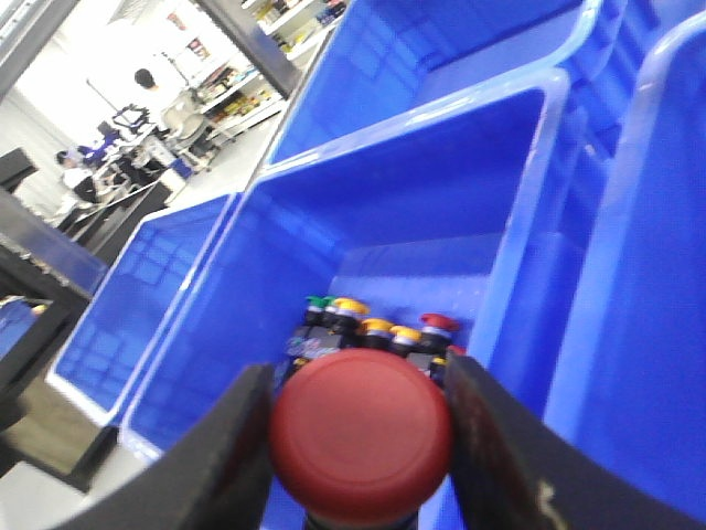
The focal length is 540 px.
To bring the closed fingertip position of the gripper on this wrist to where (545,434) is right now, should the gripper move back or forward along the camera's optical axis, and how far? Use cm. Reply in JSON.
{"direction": "back", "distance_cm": 3.4}

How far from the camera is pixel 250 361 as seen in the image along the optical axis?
637 mm

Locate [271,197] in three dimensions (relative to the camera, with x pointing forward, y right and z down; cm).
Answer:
(66.0, -9.4, -6.7)

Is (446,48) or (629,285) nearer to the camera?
(629,285)

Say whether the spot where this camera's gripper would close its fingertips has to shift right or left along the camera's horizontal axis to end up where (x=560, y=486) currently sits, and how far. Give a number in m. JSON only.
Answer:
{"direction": "right", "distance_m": 0.024}

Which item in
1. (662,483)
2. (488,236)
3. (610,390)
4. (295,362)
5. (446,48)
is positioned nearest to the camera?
(610,390)

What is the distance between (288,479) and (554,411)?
0.531 ft

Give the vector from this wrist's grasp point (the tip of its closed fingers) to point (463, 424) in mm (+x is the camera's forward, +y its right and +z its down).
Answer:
(-17, 18, -1)

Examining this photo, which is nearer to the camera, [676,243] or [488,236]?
[676,243]

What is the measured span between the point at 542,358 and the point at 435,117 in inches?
8.50

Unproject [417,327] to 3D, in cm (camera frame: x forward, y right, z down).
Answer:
(55.2, 6.9, 7.6)

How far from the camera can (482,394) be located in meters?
0.094

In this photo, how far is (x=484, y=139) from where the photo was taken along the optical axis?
413 millimetres

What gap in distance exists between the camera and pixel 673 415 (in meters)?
0.259

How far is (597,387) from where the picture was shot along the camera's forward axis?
224 mm

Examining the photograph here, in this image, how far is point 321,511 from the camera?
0.093 m

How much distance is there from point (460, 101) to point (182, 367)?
39.8 centimetres

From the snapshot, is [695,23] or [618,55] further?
[618,55]

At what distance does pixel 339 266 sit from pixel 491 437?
635 mm

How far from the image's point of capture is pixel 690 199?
287mm

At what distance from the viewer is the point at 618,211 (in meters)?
0.256

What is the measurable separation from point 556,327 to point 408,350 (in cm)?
23.5

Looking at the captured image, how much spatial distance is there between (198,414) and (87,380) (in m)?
0.456

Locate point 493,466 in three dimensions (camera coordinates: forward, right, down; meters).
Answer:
(0.084, 0.022, 0.033)

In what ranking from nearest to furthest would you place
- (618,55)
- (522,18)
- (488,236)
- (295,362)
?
(618,55)
(488,236)
(295,362)
(522,18)

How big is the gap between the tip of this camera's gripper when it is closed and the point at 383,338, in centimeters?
44.1

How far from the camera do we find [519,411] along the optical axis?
0.089m
